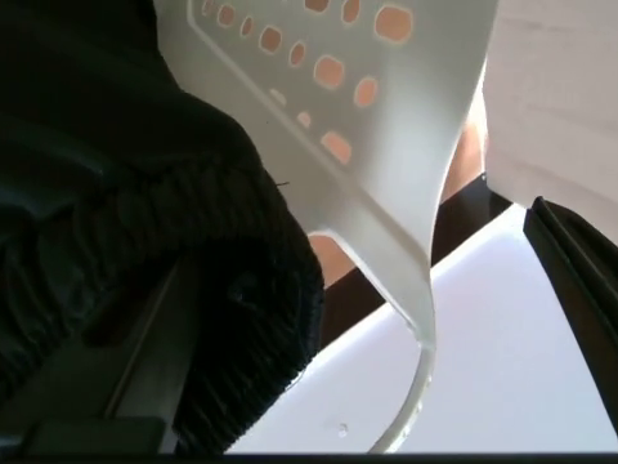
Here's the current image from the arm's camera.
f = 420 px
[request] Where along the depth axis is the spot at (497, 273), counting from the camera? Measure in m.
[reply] 0.627 m
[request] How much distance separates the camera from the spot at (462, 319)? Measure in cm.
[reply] 60.4 cm
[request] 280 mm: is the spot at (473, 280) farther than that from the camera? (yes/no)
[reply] Yes
